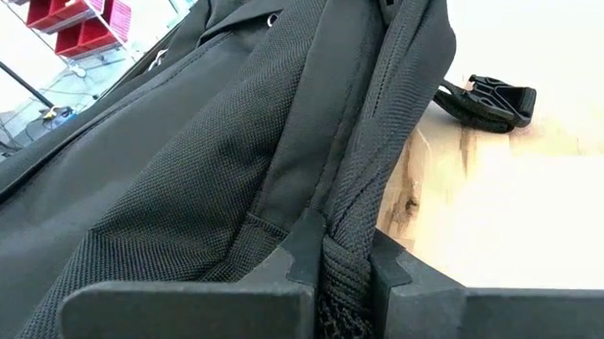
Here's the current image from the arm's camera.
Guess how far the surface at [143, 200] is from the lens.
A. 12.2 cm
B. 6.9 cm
A
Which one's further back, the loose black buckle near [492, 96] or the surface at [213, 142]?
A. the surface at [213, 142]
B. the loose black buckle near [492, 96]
B
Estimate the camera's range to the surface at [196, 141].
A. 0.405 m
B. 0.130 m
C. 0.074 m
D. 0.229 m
B
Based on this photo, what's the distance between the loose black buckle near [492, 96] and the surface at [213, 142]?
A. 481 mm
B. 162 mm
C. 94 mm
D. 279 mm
B
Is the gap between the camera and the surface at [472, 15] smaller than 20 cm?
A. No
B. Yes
A
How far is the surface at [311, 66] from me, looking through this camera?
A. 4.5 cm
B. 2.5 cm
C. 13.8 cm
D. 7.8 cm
C
